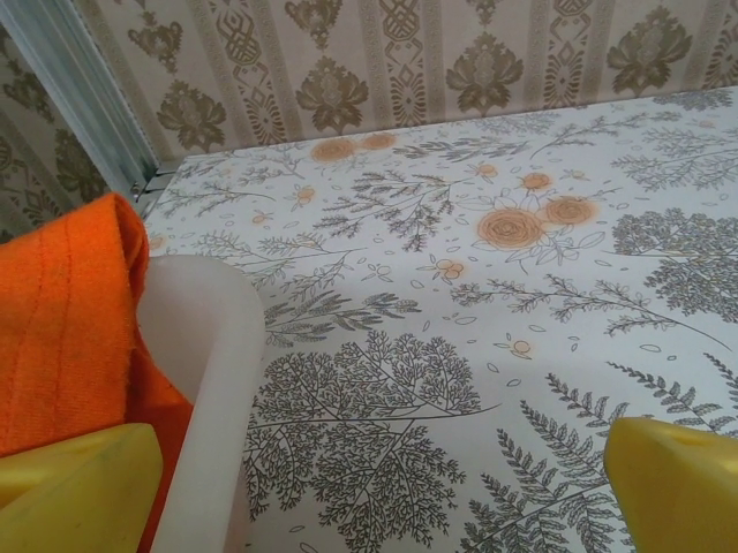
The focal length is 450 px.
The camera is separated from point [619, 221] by 28 cm.
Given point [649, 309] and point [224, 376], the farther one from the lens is point [649, 309].
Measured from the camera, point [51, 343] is 9 cm away.
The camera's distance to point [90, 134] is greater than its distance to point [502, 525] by 24 cm.
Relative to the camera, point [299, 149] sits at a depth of 41 cm.
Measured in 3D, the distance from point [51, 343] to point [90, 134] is 40 cm.
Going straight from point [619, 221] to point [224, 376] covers 26 cm.
